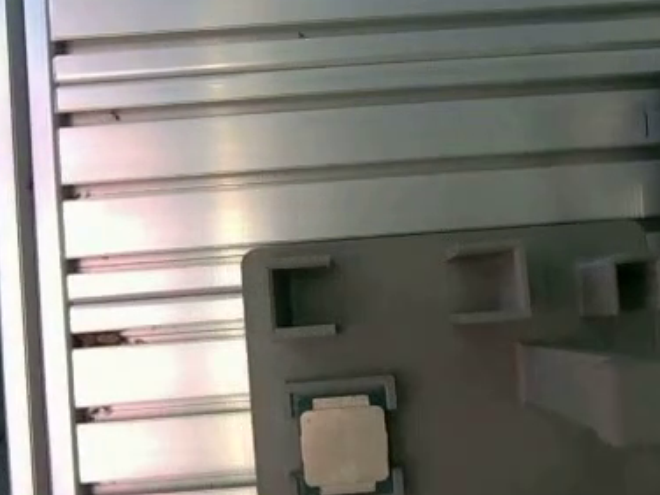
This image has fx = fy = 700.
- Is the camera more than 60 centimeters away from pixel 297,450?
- No.
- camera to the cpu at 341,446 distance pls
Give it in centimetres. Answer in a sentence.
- It's about 34.3 centimeters away.
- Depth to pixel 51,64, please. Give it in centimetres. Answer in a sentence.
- It's roughly 38.3 centimeters from the lens.
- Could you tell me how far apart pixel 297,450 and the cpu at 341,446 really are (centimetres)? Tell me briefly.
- Estimated: 2.7 centimeters.
